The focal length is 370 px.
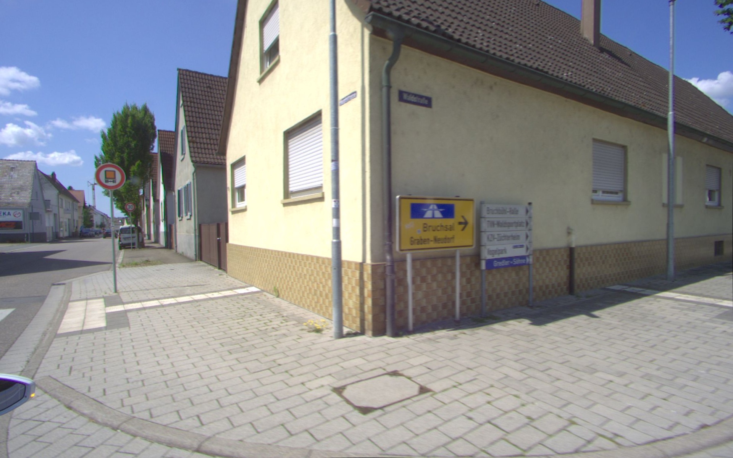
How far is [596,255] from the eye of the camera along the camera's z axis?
7787 millimetres

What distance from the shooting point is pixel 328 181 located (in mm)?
5759

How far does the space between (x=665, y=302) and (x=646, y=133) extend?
15.1 ft

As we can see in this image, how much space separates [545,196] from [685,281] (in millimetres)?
5173

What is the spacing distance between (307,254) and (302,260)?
10.1 inches

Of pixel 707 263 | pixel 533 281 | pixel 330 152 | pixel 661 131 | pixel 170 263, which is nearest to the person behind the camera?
pixel 330 152

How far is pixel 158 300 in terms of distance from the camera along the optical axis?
768cm

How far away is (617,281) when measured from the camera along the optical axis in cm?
837

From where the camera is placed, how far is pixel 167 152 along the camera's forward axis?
28940mm

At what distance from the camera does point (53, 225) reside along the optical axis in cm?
5287

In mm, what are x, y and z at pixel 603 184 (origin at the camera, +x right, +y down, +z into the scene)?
(5224, -1090, 8272)

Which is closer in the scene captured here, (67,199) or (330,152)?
(330,152)

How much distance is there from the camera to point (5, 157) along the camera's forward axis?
144ft

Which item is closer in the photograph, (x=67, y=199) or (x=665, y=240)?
(x=665, y=240)

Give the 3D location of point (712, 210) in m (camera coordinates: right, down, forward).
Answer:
(11.03, -0.79, 11.96)

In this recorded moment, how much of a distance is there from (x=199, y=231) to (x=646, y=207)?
52.1ft

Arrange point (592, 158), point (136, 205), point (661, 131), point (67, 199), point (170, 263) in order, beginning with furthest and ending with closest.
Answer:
point (67, 199)
point (136, 205)
point (170, 263)
point (661, 131)
point (592, 158)

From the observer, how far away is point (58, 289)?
9830 mm

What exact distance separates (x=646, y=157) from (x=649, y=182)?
59 cm

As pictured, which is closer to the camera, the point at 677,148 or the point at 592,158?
the point at 592,158

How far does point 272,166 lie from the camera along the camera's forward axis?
7.90 meters

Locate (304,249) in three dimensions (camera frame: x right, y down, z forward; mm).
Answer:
(-1086, 223, 6554)

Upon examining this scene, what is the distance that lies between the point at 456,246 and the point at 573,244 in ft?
11.3
